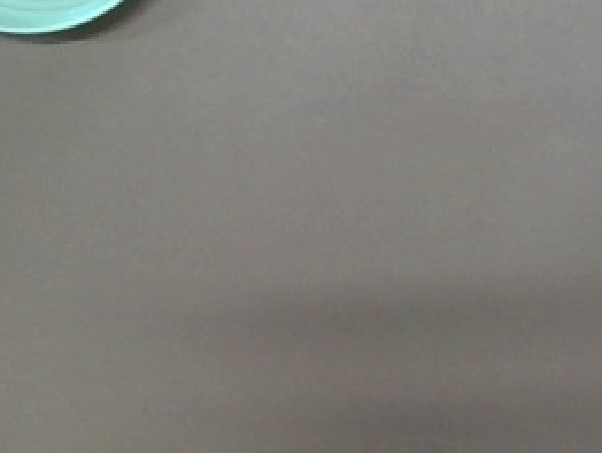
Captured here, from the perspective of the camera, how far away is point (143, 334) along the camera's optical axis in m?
0.602

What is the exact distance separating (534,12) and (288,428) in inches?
12.12

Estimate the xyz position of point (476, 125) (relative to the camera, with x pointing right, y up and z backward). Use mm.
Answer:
(108, 62, -539)

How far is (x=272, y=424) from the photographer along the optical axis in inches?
23.39

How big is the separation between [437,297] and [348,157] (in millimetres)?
105

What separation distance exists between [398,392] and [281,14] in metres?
0.247

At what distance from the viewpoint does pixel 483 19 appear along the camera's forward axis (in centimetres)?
52.9

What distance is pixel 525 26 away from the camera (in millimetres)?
525

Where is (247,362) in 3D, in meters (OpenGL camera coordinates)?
(-0.033, -0.088, -0.591)

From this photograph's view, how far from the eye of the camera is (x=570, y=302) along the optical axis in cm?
54.4

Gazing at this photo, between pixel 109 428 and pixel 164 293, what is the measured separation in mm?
102

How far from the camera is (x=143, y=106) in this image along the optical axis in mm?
578

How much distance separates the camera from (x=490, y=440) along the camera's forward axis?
56.7 centimetres

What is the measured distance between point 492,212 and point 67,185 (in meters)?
0.268

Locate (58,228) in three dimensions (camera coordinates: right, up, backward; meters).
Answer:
(-0.150, -0.002, -0.601)

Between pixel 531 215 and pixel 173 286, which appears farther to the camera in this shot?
pixel 173 286

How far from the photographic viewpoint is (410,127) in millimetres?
548

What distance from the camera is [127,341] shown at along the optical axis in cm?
60.4

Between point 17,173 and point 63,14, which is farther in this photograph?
point 17,173

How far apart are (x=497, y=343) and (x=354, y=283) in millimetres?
99
